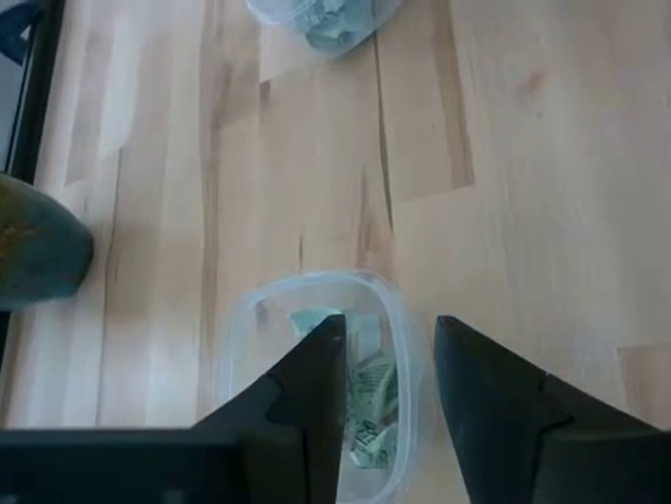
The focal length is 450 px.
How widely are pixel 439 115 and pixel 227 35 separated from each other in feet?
0.632

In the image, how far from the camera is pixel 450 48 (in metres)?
0.236

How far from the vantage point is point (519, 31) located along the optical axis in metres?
0.218

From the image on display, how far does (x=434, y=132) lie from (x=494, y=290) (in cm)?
8.7

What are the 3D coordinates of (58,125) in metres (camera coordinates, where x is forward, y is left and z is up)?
(0.433, 0.262, 0.119)

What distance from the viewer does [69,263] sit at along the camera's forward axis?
0.330 meters

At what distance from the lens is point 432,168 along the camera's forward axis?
0.731 feet

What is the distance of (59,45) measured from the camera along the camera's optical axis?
18.71 inches

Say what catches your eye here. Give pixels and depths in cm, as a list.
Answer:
- packet-filled cup [372,406]: 18.8 cm

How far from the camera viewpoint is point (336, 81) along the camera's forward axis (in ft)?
0.887

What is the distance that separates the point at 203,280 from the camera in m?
0.284

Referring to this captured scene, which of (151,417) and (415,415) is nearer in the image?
(415,415)

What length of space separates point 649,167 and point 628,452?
0.565ft

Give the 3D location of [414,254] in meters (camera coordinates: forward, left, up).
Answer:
(0.216, -0.038, -0.001)

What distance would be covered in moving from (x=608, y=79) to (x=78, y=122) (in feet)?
1.366

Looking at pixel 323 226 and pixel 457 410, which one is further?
pixel 323 226

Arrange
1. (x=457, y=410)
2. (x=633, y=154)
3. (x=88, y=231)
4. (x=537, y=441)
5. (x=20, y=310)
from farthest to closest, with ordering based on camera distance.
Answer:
1. (x=20, y=310)
2. (x=88, y=231)
3. (x=633, y=154)
4. (x=457, y=410)
5. (x=537, y=441)

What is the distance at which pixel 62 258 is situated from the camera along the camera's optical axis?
32.2 cm
